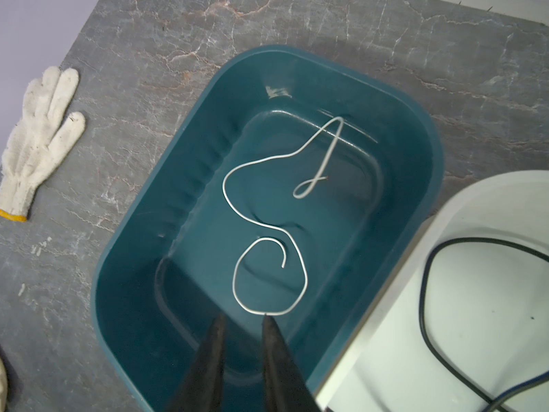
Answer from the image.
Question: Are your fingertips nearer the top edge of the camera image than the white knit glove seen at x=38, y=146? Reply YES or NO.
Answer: NO

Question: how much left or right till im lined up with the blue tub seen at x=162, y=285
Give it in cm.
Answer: left: 7.7

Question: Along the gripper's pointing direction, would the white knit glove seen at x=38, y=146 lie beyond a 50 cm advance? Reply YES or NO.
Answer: NO

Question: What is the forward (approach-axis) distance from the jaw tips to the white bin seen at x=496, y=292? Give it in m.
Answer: 0.048

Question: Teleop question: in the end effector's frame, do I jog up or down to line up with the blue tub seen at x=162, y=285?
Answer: down

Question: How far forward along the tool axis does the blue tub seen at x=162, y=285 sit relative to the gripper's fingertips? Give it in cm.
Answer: 10.5

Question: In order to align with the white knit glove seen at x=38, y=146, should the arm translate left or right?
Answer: left

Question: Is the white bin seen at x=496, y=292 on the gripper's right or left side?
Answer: right

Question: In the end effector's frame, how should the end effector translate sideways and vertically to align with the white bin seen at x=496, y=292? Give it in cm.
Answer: right: 17.2; down: 3.6

